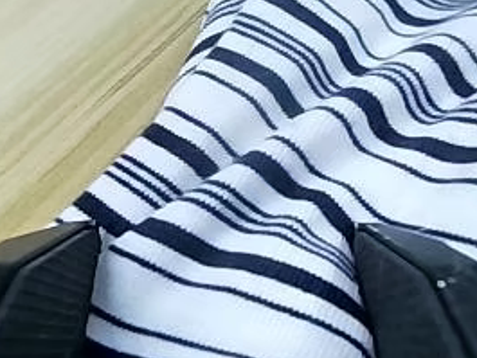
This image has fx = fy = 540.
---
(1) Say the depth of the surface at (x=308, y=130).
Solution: Approximately 11.6 centimetres
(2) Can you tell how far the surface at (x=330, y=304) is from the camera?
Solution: Approximately 8.6 centimetres
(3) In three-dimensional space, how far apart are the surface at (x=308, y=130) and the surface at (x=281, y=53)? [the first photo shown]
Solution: Approximately 2.4 centimetres
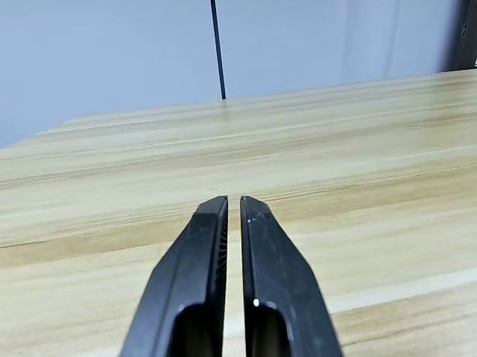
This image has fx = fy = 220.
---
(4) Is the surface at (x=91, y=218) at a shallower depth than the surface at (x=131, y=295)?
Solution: Nope
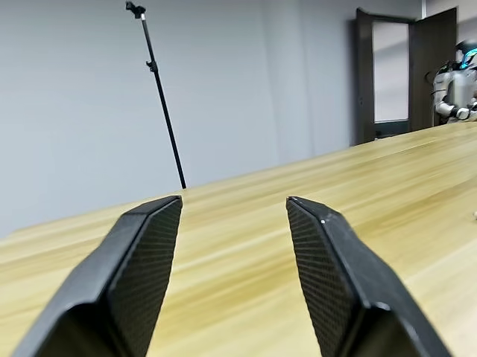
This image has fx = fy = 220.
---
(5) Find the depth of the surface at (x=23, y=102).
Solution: Approximately 134.8 centimetres
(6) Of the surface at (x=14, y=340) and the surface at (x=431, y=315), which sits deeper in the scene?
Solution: The surface at (x=14, y=340)
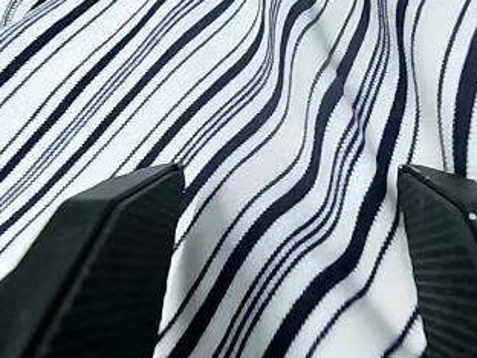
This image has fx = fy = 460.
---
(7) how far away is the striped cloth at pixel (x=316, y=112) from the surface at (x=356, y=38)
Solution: Approximately 3.0 centimetres
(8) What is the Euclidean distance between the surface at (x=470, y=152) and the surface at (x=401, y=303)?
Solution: Approximately 4.2 centimetres
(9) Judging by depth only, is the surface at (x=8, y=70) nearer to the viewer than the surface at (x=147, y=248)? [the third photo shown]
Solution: Nope
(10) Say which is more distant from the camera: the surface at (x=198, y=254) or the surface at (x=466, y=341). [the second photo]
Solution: The surface at (x=466, y=341)
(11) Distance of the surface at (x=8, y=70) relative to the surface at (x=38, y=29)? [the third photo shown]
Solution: Approximately 30.9 centimetres
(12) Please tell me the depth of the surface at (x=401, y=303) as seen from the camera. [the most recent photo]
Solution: Approximately 8.9 centimetres
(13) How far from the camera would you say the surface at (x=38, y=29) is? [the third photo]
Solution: Approximately 131.8 centimetres
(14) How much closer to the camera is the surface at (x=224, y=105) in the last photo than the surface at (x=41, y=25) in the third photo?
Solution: 117.9 centimetres
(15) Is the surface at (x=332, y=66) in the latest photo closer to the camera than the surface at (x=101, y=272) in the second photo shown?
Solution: Yep
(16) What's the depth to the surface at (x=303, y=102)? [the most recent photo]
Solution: Approximately 12.9 centimetres
